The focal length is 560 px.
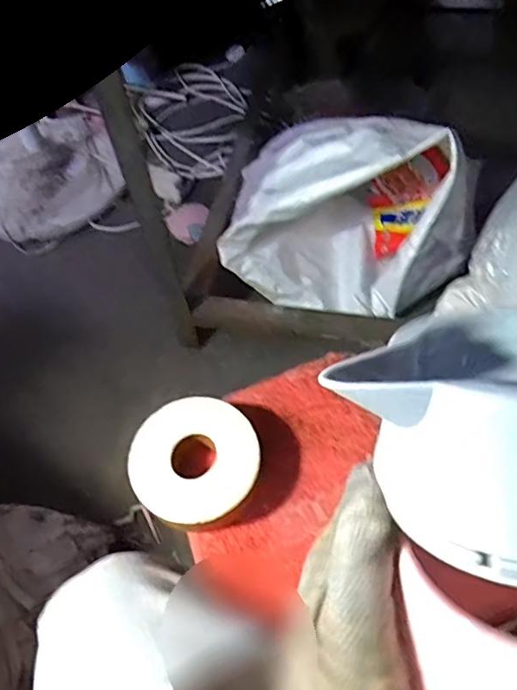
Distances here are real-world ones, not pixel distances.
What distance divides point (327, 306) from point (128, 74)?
2.858 feet

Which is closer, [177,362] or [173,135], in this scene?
[177,362]

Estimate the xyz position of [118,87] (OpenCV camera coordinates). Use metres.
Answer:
(-0.151, -0.278, 0.601)

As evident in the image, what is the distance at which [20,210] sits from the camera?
3.827 ft

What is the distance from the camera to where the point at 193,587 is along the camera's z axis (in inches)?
15.37

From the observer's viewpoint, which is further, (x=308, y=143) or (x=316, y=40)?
(x=316, y=40)

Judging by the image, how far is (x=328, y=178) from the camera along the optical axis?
783mm

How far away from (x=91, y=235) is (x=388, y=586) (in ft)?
3.696

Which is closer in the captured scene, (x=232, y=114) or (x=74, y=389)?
(x=74, y=389)

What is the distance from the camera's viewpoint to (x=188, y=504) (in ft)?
1.358

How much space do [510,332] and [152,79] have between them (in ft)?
4.643

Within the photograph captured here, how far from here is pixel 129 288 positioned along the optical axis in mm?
1231

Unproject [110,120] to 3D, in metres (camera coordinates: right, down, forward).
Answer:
(-0.165, -0.250, 0.621)

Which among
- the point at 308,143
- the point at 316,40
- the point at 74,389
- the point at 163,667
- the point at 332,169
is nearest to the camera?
the point at 163,667

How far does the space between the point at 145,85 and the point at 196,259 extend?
0.607m

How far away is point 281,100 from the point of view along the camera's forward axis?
1315mm

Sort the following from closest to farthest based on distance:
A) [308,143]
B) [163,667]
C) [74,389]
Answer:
[163,667], [308,143], [74,389]

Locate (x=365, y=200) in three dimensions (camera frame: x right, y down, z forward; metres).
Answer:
(0.197, -0.266, 1.031)

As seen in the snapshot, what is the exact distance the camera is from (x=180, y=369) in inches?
38.79

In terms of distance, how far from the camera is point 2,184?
1.188 meters

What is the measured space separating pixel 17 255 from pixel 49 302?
12.2 centimetres

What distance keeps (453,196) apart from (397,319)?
22.8cm

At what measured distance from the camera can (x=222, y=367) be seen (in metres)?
0.979
